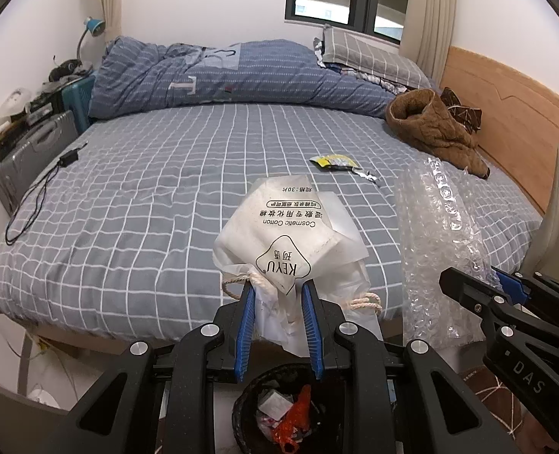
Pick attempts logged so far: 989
The blue duvet at pixel (219, 79) farther than the yellow wrapper at pixel (335, 161) by?
28.8 centimetres behind.
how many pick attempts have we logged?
We've logged 989 pick attempts so far.
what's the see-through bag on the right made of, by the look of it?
Thin clear plastic
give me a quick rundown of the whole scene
It's a bedroom with a large bed under a grey checked cover, with folded blue bedding and a pillow at the head end. A brown fuzzy item and a small yellow packet are lying on the bed. Black gripper parts, two bags and an open dark bin are in the foreground.
What's the distance to the point at (222, 96) from the camera position?
I'd say 88.9 centimetres.
For this image, determine the depth of the black trash bin at pixel (290, 415).
Roughly 47.2 centimetres.
Which sits closer to the camera, the grey checked bed at pixel (165, 194) or the brown jacket at pixel (433, 133), in this frame?
The grey checked bed is closer to the camera.
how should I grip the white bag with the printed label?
Pinch it gently near the gathered drawstring end so the thin material doesn't tear.
